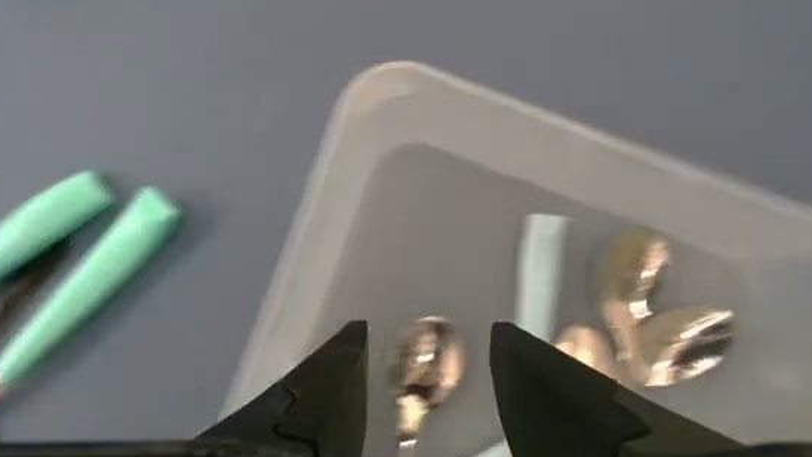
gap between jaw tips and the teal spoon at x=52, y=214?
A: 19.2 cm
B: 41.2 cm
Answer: A
